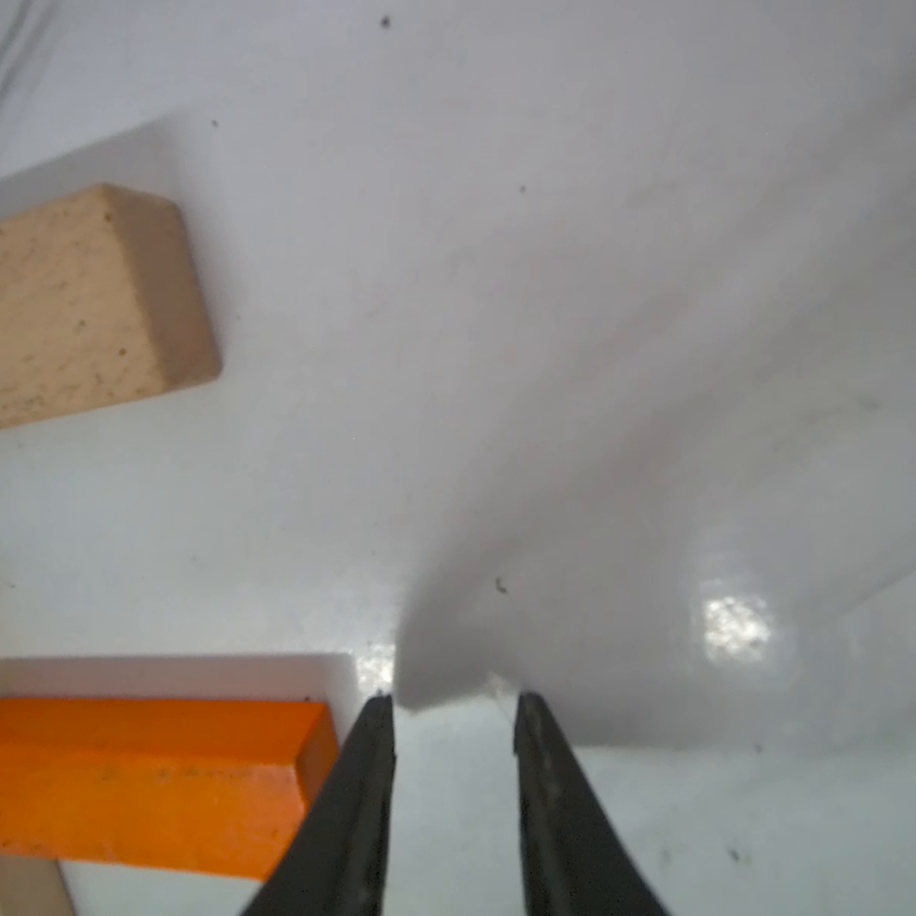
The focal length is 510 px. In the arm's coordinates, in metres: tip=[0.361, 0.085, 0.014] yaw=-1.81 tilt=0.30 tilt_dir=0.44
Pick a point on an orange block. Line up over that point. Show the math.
Orange block: at (165, 784)
Where the gripper would land: (457, 715)
Gap right in the image ~ -0.055 m
Gap up in the image ~ -0.012 m
Image right, in the arm's axes = (cos(yaw), sin(yaw)) = (cos(-1.81), sin(-1.81)) = (-0.237, -0.972)
Image up, in the arm's axes = (-sin(yaw), cos(yaw)) = (0.972, -0.237)
Move = gap right * image right + gap up * image up = -0.055 * (-0.237, -0.972) + (-0.012) * (0.972, -0.237) = (0.001, 0.056) m
Goal = tip + move = (0.361, 0.085) + (0.001, 0.056) = (0.362, 0.141) m
Length of the move = sqrt(0.001**2 + 0.056**2) = 0.056 m
Lined up before the move (within 0.02 m)? 0.056 >= 0.02, so no
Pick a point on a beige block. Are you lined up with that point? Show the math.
Beige block: at (48, 316)
Where the gripper would land: (457, 715)
Gap right in the image ~ -0.060 m
Gap up in the image ~ 0.070 m
Image right, in the arm's axes = (cos(yaw), sin(yaw)) = (cos(-1.81), sin(-1.81)) = (-0.237, -0.972)
Image up, in the arm's axes = (-sin(yaw), cos(yaw)) = (0.972, -0.237)
Move = gap right * image right + gap up * image up = -0.060 * (-0.237, -0.972) + 0.070 * (0.972, -0.237) = (0.082, 0.042) m
Goal = tip + move = (0.361, 0.085) + (0.082, 0.042) = (0.443, 0.127) m
Length of the move = sqrt(0.082**2 + 0.042**2) = 0.092 m
Lined up (within 0.02 m)? 0.092 >= 0.02, so no
